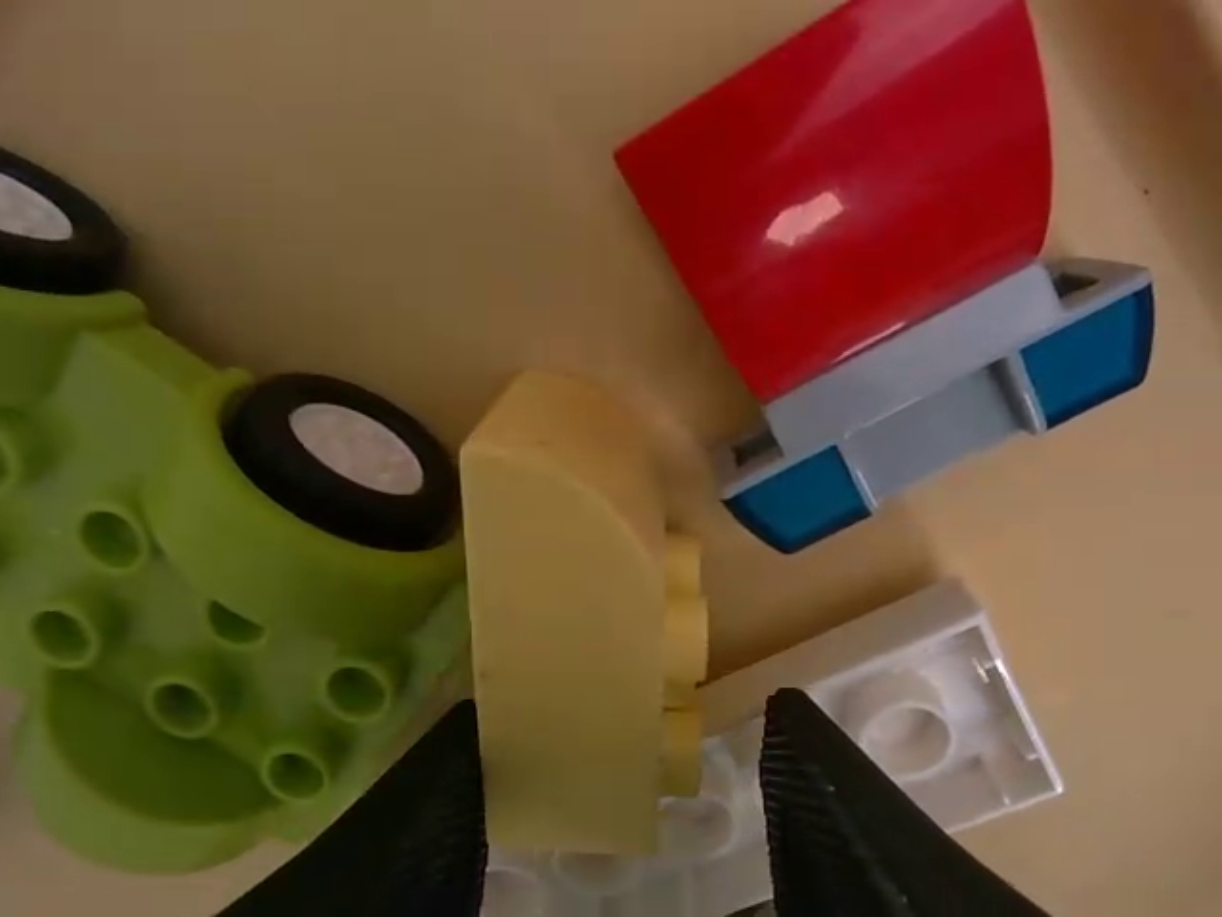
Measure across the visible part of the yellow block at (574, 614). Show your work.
Actual size ≈ 2.4 cm
Edge pixels: (473, 621), (705, 605)
Apparent size = √((705 - 473)² + (621 - 605)²) = 233 px
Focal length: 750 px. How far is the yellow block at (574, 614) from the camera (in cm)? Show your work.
Distance = focal length × actual size / apparent size = 750 × 2.4 / 233 = 7.7 cm
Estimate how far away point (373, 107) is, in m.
0.089
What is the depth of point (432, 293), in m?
0.096
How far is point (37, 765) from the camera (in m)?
0.088
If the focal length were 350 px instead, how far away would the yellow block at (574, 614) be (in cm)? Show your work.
Distance = focal length × actual size / apparent size = 350 × 2.4 / 233 = 3.6 cm
